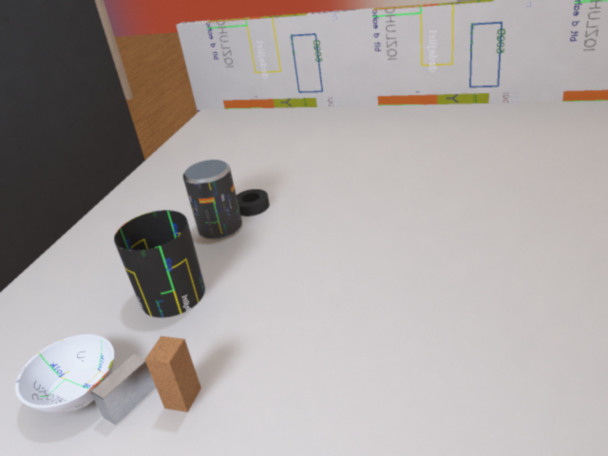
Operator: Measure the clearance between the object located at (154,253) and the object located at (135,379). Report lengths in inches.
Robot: 4.2
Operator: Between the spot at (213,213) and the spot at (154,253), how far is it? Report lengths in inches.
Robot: 7.3
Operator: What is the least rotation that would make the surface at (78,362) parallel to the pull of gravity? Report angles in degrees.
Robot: 39
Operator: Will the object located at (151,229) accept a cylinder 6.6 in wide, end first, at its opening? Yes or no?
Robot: No.
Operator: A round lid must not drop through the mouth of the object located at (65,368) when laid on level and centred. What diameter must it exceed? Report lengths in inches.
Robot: 4.0
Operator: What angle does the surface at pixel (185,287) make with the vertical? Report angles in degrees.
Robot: 1
